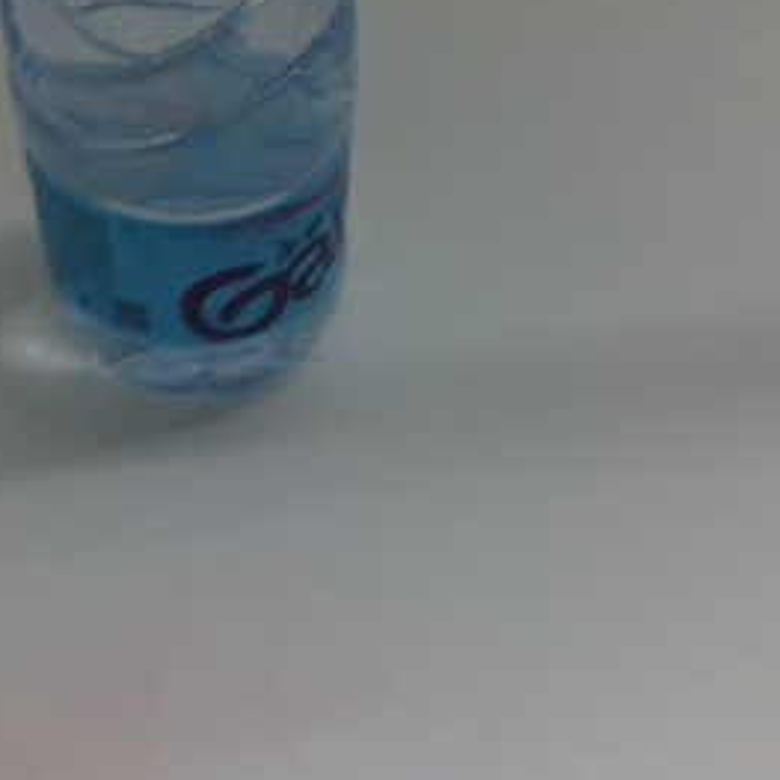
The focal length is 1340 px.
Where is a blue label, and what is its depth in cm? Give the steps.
Position in the image: (185, 283)
Edge pixels: (48, 256), (342, 256)
Span in the image = 342 - 48 = 294 px
Actual span ≈ 6.1 cm
Depth = focal length · actual span / span in the image = 1340 · 6.1 / 294 = 27.8 cm
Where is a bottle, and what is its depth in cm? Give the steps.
Position in the image: (152, 129)
Edge pixels: (13, 91), (354, 91)
Span in the image = 354 - 13 = 341 px
Actual span ≈ 6.6 cm
Depth = focal length · actual span / span in the image = 1340 · 6.6 / 341 = 25.9 cm
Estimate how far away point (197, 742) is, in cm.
25.0
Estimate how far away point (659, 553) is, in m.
0.280
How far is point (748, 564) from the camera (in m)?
0.280
